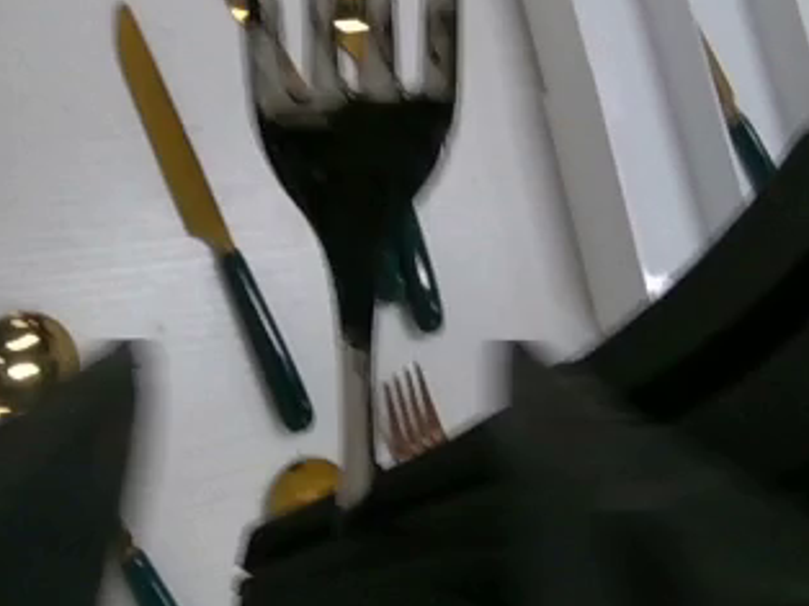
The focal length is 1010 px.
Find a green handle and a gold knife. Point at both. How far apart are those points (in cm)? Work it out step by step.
Green handle: at (282, 377), depth ≈ 42.2 cm
Gold knife: at (179, 161), depth ≈ 42.8 cm
Difference across the image ≈ 10.1 cm
Depth difference = 42.8 − 42.2 = 0.6 cm
Straight-line distance = √(difference across the image² + depth difference²) = √(10.1² + 0.6²) = 10.1 cm
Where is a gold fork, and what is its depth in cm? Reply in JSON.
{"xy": [408, 403], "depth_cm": 45.0}
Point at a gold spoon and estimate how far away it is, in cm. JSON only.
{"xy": [24, 351], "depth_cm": 38.3}
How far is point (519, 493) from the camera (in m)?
0.127
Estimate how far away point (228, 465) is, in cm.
41.4
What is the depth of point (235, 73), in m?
0.449
